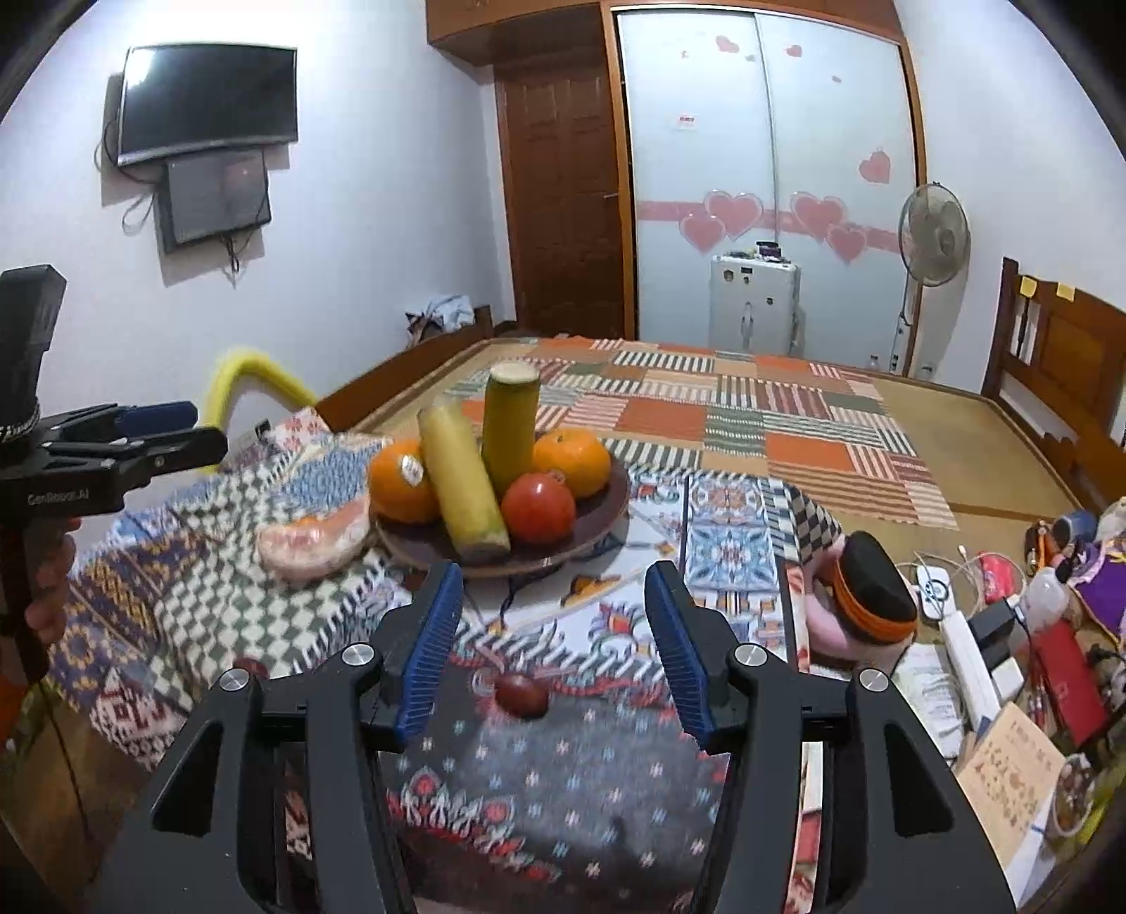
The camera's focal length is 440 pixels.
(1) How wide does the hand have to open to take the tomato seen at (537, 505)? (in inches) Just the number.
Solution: 1.8
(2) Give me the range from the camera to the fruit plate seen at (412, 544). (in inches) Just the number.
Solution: 11.5
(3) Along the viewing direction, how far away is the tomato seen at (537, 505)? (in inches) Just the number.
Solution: 10.6
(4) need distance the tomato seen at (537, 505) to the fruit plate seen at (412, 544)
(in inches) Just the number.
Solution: 3.8
